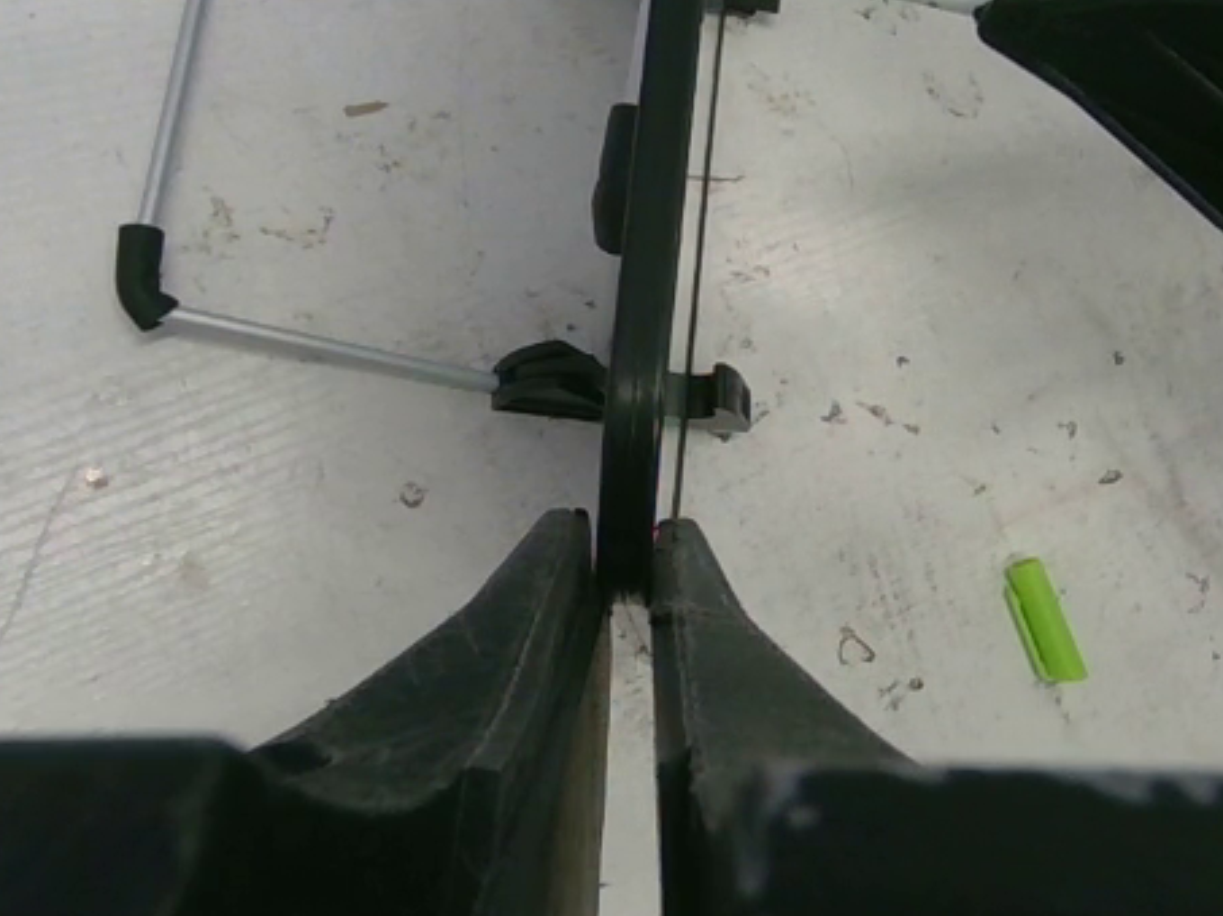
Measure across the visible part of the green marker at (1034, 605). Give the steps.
Actual span ~ 4.0 cm
Edges: (1017, 564), (1065, 681)
Span in pixels = sqrt((1065 - 1017)**2 + (681 - 564)**2) = 126 px
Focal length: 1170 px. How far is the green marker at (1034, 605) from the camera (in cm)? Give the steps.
Depth = focal length * actual span / span in pixels = 1170 * 4.0 / 126 = 37.1 cm
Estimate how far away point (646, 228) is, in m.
0.114
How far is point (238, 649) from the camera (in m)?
0.289
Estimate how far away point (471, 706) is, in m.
0.085
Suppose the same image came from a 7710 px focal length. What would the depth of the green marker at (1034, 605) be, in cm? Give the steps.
Depth = focal length * actual span / span in pixels = 7710 * 4.0 / 126 = 244.8 cm
